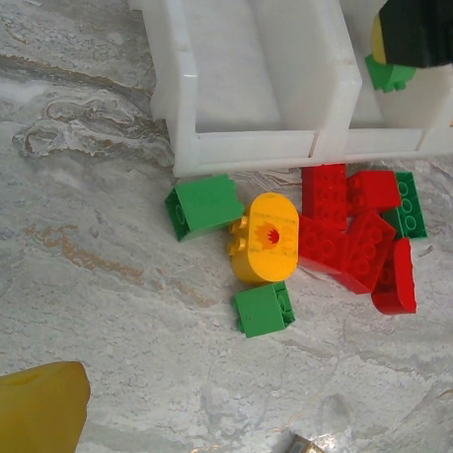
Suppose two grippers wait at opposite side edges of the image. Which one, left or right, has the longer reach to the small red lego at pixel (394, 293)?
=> Left
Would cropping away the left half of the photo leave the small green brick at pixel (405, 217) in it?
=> Yes
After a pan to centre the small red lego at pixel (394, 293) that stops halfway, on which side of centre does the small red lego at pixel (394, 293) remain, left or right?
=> Right
